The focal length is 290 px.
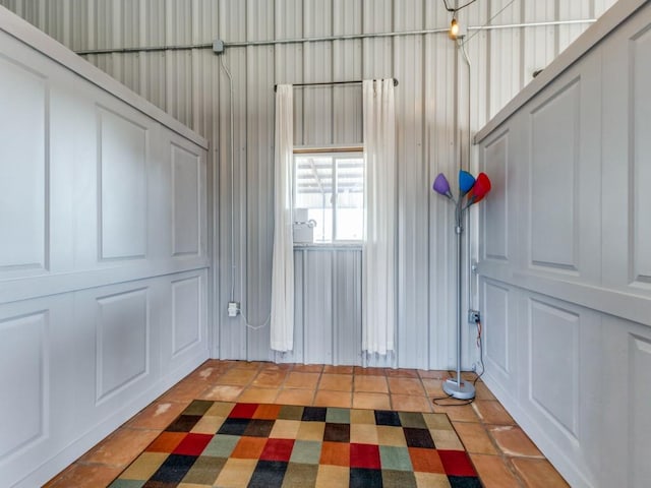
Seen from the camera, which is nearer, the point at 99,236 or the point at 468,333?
the point at 99,236

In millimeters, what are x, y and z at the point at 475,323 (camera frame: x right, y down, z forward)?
(1383, 736, 2709)

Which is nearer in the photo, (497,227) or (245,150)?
(497,227)

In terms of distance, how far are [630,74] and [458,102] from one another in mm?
1737

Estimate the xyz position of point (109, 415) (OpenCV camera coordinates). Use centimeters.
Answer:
(-134, 106, 182)

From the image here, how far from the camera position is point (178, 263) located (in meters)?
2.49

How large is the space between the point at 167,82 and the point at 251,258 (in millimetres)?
2038

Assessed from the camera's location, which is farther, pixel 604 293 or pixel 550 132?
pixel 550 132

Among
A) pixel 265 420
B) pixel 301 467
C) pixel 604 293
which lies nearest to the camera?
pixel 604 293

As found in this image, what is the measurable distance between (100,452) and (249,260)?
1.74 m

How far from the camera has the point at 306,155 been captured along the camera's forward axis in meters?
2.94

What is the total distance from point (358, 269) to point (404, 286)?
0.46m

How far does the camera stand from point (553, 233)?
1617mm

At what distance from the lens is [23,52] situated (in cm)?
134

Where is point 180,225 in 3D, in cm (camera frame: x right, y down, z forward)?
(-126, -16, 256)

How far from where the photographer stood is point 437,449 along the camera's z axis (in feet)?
5.63

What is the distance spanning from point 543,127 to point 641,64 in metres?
0.61

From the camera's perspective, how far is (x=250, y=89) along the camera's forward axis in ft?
9.72

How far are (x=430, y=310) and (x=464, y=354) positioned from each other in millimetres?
503

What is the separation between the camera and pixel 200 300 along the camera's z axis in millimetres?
2889

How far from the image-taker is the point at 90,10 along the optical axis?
309 centimetres

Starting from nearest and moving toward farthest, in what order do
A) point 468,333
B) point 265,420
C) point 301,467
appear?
1. point 301,467
2. point 265,420
3. point 468,333

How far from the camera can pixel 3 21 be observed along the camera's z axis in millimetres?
1246
